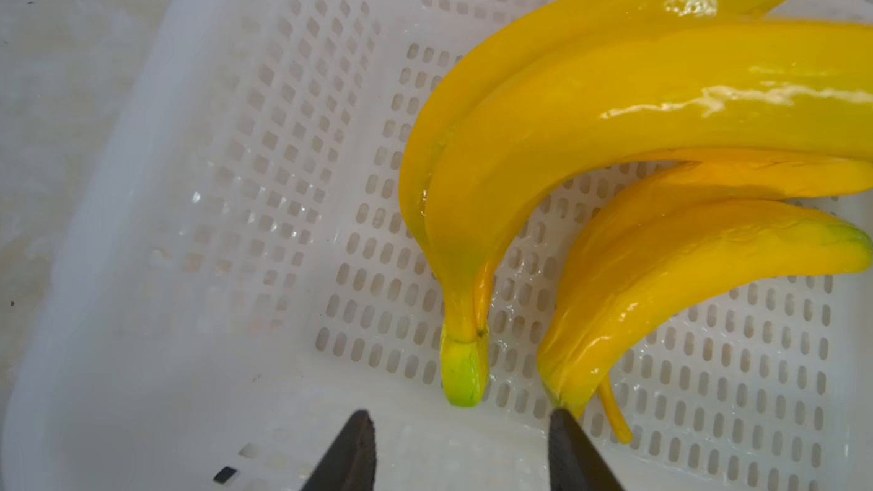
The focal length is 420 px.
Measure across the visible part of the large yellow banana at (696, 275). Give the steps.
Actual size ≈ 13.7 cm
Edges: (538, 357), (821, 212)
Size in the image = √((821 − 538)² + (357 − 212)²) = 318 px
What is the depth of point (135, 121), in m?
0.13
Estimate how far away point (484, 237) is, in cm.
14.2
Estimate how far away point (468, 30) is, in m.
0.24
